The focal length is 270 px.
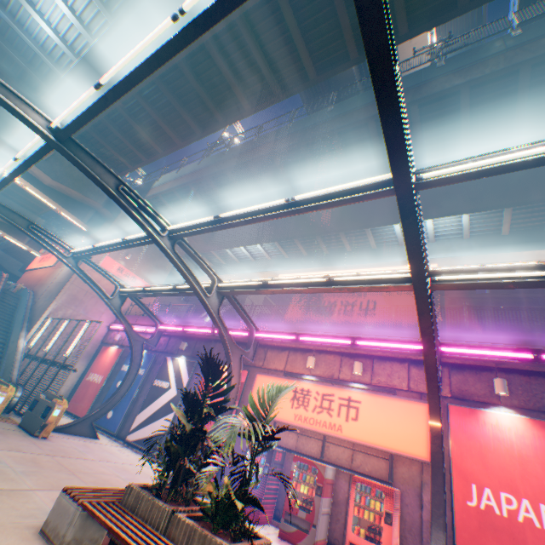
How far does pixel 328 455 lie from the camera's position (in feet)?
30.3

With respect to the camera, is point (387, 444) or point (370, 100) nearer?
point (387, 444)

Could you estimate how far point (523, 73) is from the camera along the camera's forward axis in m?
9.70

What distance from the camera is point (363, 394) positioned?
9.51 metres

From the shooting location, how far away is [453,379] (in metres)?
8.71

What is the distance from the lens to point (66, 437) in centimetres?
1145

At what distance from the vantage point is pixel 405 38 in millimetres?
9773

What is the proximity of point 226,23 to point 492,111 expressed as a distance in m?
10.9

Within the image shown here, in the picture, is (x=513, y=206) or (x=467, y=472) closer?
(x=467, y=472)

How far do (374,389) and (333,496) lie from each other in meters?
3.52

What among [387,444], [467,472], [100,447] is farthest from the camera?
[100,447]

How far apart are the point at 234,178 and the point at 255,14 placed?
27.5 ft

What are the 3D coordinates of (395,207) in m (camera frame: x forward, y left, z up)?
(14.16, -6.40, 3.39)

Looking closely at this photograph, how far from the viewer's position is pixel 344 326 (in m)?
11.6

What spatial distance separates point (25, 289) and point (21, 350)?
8280 mm

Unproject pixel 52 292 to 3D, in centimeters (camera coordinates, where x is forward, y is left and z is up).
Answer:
(1952, 1576, -143)

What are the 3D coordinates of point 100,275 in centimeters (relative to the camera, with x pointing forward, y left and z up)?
(2080, 1310, -23)

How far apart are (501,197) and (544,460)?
10.3 m

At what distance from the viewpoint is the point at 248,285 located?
10047mm

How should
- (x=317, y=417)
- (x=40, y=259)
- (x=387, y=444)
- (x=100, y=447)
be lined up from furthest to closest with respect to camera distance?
(x=40, y=259) → (x=100, y=447) → (x=317, y=417) → (x=387, y=444)

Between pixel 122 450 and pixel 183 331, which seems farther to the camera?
pixel 183 331

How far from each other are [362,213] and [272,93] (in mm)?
7523

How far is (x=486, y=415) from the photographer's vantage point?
7.77 m
